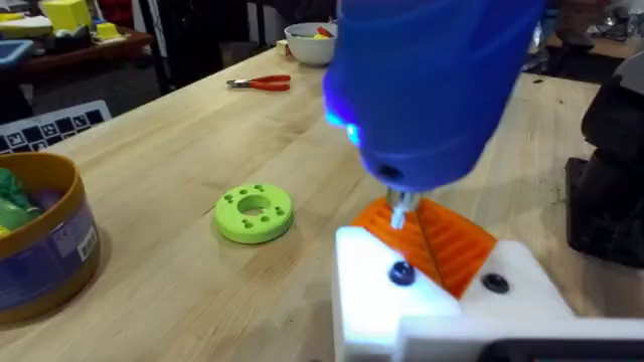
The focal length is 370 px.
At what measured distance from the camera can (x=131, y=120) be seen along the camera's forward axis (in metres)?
0.64

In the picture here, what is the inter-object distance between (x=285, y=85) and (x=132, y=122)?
29.5 cm

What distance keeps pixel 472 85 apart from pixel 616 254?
1.378ft

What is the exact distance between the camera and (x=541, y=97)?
737 millimetres

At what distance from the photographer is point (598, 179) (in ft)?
1.35

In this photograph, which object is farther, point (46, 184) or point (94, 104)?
point (94, 104)

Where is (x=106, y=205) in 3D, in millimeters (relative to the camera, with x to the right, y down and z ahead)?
(-262, 26, 451)

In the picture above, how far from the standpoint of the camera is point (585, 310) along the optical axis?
336 mm

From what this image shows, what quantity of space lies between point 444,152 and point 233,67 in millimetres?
852

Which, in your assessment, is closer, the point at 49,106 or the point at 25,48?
the point at 25,48

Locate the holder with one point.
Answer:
(423, 293)

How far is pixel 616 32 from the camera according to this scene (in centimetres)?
158.9

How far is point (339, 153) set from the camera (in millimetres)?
554

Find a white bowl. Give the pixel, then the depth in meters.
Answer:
[310, 43], 0.812 meters

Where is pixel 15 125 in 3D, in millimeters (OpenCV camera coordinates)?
(-1063, -209, 1283)

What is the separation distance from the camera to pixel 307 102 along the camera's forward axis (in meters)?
0.71

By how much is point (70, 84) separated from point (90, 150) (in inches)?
131.21

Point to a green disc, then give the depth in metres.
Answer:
(254, 213), 0.434 metres

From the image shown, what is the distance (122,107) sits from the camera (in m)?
2.85

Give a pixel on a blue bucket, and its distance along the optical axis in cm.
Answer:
(40, 241), 28.8 cm

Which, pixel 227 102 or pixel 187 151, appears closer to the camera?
pixel 187 151
